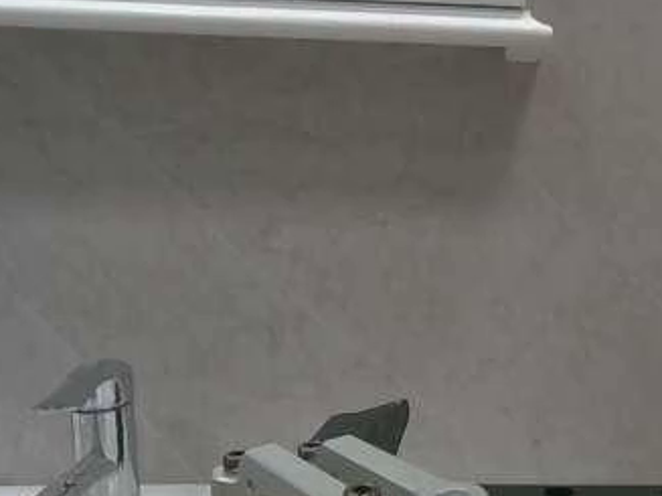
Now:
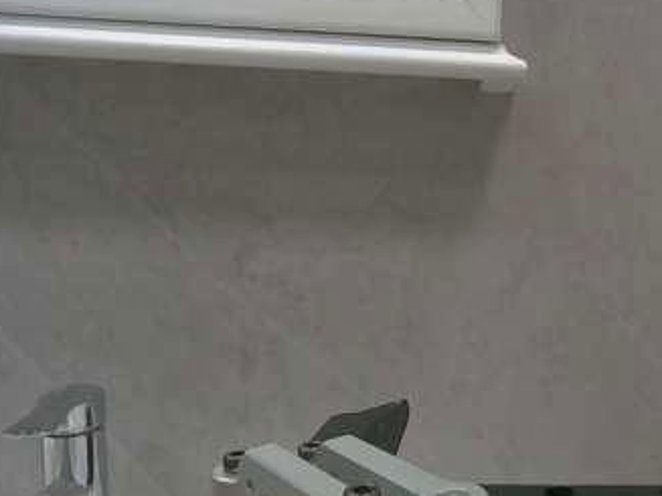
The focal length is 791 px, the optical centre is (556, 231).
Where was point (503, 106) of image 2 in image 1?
[528, 74]
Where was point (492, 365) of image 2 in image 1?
[520, 340]
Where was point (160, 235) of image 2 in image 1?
[185, 211]
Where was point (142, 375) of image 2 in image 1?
[170, 352]
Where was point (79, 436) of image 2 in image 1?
[109, 411]
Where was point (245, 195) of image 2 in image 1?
[269, 169]
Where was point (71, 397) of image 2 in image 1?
[101, 373]
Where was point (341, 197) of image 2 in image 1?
[365, 170]
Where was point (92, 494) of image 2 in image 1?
[122, 470]
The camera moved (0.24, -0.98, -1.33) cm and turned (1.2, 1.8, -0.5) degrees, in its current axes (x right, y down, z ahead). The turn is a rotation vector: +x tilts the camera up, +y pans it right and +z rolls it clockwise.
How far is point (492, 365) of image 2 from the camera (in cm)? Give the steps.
Match in image 1: (520, 340)
Lens distortion: small
Without the rotation = (520, 340) rotated by (-1.2, -1.8, 0.5) degrees = (494, 357)
Disparity in y = 357 - 365 = -8 px, too small to triangulate
Estimated depth ~ 68.4 cm
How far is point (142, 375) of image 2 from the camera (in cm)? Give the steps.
Match in image 1: (170, 352)
Lens distortion: small
Without the rotation = (170, 352) rotated by (-1.2, -1.8, 0.5) degrees = (136, 368)
Disparity in y = 368 - 375 = -7 px, too small to triangulate
Estimated depth ~ 65.2 cm
